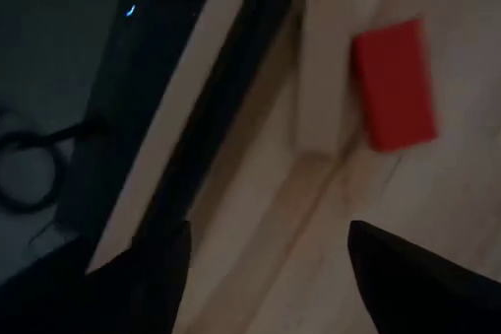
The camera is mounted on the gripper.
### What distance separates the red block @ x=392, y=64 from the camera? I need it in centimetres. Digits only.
15.2

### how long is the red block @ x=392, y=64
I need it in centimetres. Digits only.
5.8

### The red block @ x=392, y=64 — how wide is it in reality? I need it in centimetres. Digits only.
3.1

